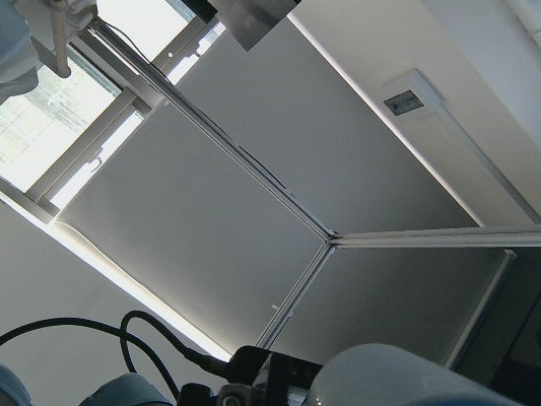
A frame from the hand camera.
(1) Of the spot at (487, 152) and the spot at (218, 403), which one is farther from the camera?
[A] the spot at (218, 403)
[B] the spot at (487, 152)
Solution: [B] the spot at (487, 152)
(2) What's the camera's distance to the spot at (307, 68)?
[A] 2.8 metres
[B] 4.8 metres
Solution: [A] 2.8 metres
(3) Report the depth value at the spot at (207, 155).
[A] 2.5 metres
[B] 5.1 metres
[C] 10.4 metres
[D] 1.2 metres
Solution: [A] 2.5 metres
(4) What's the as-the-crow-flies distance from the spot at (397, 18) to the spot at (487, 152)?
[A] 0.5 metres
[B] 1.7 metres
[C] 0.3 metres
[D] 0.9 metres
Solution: [D] 0.9 metres
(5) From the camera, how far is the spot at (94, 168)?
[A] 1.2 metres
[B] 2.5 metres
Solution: [B] 2.5 metres
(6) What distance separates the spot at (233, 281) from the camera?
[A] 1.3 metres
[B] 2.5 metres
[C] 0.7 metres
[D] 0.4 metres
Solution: [B] 2.5 metres
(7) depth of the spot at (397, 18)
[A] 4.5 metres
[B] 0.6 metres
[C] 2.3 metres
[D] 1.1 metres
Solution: [C] 2.3 metres
